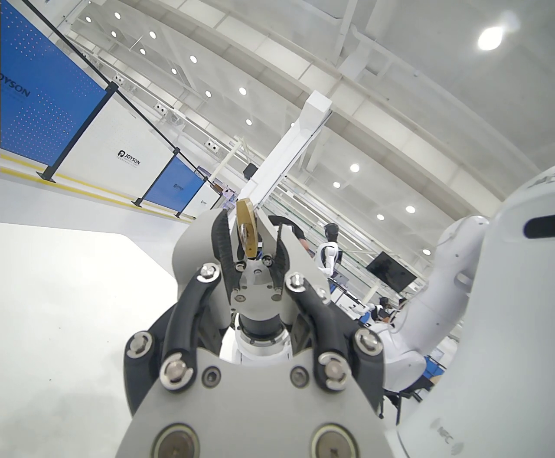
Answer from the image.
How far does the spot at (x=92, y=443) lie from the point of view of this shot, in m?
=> 0.195
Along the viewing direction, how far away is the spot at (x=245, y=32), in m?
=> 3.839
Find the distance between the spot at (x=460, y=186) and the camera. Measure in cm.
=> 340.4
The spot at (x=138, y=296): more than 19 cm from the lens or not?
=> Yes
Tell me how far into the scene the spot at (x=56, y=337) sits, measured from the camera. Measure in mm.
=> 267
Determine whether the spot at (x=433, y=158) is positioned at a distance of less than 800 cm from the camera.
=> Yes
